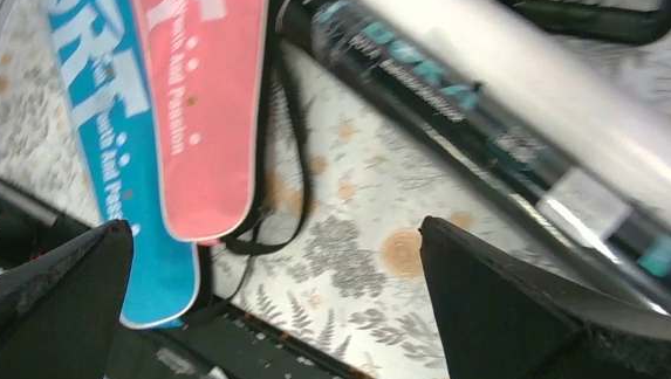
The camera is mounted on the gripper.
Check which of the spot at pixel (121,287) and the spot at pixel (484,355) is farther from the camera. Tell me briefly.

The spot at pixel (121,287) is further.

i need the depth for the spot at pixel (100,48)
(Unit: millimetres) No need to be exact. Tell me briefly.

Roughly 558 mm.

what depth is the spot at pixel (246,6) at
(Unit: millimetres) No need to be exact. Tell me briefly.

497 mm, roughly.

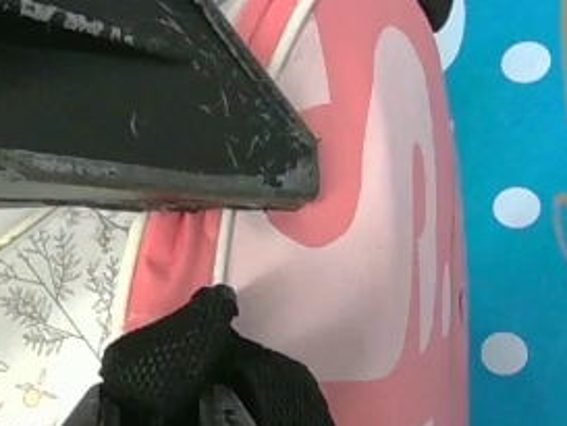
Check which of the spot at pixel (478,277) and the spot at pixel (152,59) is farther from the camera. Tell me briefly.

The spot at pixel (478,277) is further.

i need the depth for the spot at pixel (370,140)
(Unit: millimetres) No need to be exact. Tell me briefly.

Roughly 181 mm.

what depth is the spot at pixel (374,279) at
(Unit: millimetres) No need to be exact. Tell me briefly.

177 mm, roughly.

